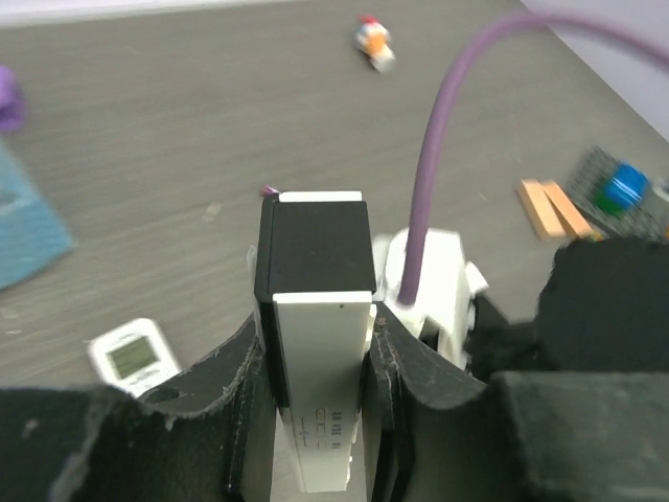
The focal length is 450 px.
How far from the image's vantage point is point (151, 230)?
42.2 centimetres

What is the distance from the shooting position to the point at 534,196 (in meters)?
0.531

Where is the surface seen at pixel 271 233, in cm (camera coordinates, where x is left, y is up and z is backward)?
(1.3, 0.3, -9.1)

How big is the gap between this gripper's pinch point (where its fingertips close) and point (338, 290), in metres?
0.067

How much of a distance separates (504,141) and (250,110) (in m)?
0.329

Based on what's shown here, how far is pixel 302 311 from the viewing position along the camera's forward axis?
3.34 inches

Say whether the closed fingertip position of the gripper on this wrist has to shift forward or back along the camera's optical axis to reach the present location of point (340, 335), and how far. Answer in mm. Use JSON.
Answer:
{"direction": "back", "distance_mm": 58}

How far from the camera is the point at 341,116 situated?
1.820 feet

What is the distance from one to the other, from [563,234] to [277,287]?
507 millimetres

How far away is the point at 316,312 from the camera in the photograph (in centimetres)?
8.5

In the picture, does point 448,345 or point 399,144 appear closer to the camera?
point 448,345

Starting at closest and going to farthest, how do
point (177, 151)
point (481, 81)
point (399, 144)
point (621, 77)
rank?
point (177, 151) < point (399, 144) < point (481, 81) < point (621, 77)

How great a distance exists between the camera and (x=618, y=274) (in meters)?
0.149

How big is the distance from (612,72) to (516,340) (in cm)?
70.1

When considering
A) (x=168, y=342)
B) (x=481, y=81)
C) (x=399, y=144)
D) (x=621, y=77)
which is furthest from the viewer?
(x=621, y=77)

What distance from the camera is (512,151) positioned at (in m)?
0.586

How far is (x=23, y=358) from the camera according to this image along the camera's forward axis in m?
0.344

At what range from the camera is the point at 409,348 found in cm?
9.8

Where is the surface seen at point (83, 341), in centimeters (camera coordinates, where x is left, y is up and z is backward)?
(20.1, -7.2, -35.8)

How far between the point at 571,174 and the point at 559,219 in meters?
0.096

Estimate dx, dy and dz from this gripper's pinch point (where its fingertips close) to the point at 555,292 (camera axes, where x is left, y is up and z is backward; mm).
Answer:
(-83, 4, -13)

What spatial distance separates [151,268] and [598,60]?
771mm

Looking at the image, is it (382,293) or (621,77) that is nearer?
(382,293)

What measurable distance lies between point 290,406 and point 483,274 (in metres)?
0.396

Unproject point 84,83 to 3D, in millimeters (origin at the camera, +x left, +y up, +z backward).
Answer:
(279, 187, -499)

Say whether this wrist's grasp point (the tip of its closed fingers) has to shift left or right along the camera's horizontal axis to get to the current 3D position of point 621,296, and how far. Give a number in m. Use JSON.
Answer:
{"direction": "right", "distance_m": 0.097}

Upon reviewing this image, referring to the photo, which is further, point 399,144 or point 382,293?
point 399,144
